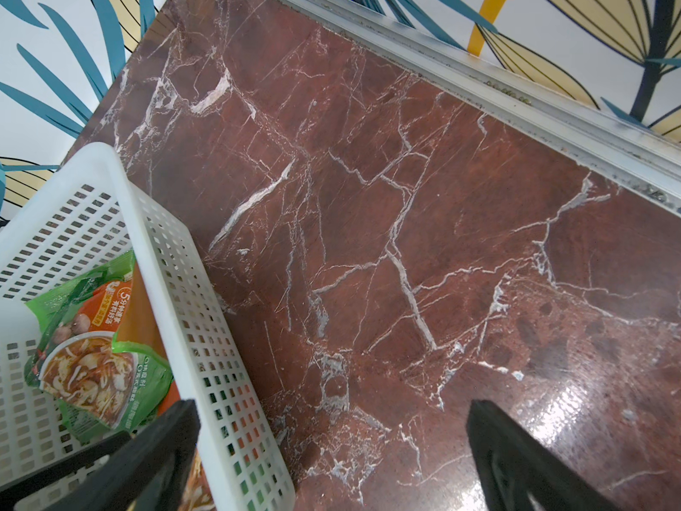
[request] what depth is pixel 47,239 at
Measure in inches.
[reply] 10.4 inches.
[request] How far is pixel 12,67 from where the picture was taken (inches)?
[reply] 14.2 inches.
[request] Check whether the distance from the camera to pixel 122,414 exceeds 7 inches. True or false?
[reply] True.
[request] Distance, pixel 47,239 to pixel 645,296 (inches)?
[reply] 19.1 inches.
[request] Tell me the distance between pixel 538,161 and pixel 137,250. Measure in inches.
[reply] 11.6 inches.
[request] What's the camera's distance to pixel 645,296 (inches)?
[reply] 7.5 inches.
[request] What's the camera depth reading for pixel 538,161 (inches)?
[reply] 8.7 inches.
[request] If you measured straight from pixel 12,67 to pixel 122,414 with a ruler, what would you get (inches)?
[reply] 17.7 inches.
